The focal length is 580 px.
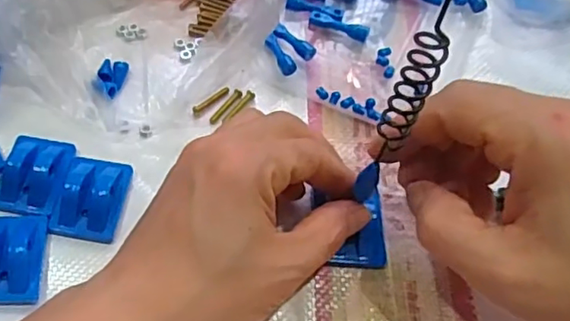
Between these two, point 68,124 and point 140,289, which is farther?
point 68,124

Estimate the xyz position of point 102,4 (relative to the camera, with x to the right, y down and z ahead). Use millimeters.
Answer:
(-119, -102, 362)

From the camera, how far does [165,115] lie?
0.331 m

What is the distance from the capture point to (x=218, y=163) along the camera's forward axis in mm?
232

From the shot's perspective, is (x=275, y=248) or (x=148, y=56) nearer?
(x=275, y=248)

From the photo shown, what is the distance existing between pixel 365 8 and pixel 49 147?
0.219 m

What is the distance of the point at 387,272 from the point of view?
30.0cm

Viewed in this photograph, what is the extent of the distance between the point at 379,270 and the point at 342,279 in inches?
0.76

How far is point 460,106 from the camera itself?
9.49 inches

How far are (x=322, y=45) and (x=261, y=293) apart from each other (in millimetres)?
183

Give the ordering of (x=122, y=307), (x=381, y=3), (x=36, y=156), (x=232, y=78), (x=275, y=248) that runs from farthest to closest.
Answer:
(x=381, y=3) > (x=232, y=78) > (x=36, y=156) > (x=275, y=248) > (x=122, y=307)

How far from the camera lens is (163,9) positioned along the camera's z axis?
1.228 ft

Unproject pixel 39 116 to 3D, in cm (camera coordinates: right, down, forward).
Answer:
(-14.1, -2.5, 31.8)

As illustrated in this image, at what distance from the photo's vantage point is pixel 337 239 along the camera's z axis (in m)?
0.267

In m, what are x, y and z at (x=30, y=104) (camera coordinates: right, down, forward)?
(-0.150, -0.033, 0.324)

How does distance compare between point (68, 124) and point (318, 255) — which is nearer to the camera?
point (318, 255)

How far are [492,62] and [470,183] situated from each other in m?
0.118

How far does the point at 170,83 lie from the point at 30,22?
88mm

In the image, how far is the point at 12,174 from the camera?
0.943 feet

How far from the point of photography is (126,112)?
1.074 feet

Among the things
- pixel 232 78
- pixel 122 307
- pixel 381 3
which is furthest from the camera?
pixel 381 3

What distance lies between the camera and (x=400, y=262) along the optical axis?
0.999 feet

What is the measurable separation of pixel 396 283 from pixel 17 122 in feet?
0.728
